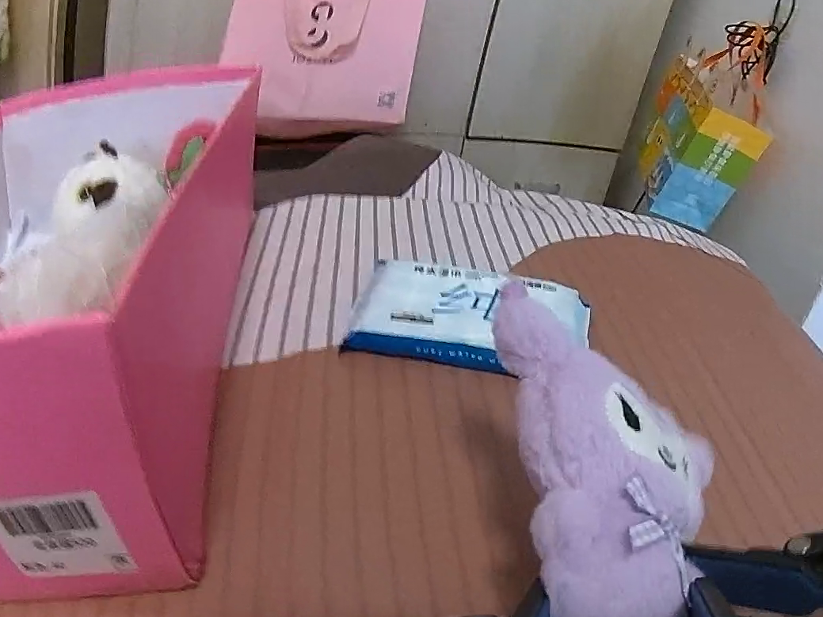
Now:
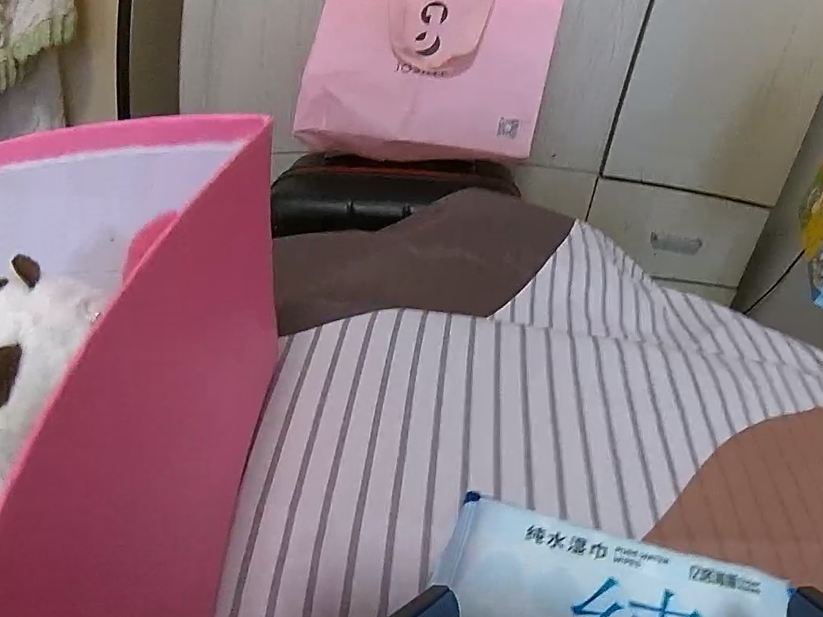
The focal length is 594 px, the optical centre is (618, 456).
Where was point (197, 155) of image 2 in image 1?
[214, 90]
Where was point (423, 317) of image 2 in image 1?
[342, 197]
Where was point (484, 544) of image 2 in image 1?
[389, 274]
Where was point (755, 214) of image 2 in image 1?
[605, 157]
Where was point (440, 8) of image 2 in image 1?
[327, 7]
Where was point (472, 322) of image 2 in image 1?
[374, 198]
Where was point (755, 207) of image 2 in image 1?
[605, 152]
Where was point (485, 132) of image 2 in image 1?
[368, 105]
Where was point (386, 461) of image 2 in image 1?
[328, 257]
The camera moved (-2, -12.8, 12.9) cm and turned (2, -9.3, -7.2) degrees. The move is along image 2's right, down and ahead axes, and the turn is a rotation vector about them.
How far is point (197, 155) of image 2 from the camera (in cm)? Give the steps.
Same point in image 1: (214, 90)
Lens distortion: too large to triangulate
Estimated depth ≈ 15.0 cm
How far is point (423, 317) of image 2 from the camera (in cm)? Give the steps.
Same point in image 1: (342, 197)
Lens distortion: too large to triangulate
Estimated depth ≈ 27.4 cm
